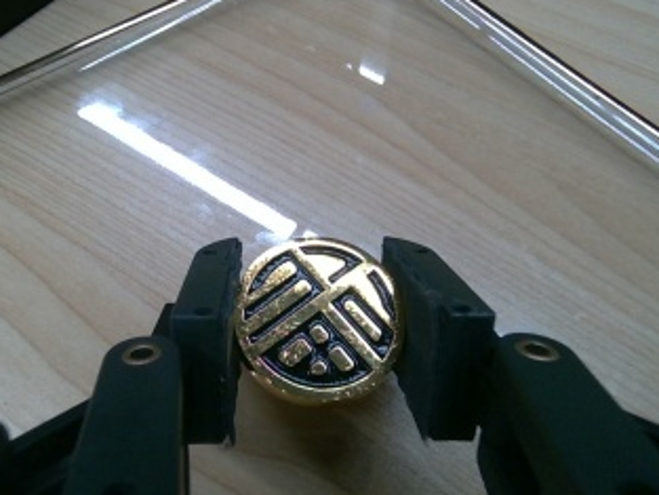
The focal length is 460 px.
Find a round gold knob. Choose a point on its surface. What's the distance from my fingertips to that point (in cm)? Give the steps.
Where the fingertips would meet: at (308, 277), depth ≈ 11.2 cm
Round gold knob: at (318, 331), depth ≈ 8.6 cm
Forward = object depth - fingertip depth = 8.6 - 11.2 = -2.6 cm
Right of the fingertips ≈ 0.0 cm
Down from the fingertips ≈ 0.8 cm
Total distance = √(forward² + right² + down²) = √((-2.6)² + 0.0² + 0.8²) = 2.7 cm
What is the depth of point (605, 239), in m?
0.131
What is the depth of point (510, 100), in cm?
15.6
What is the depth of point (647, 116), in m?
0.154
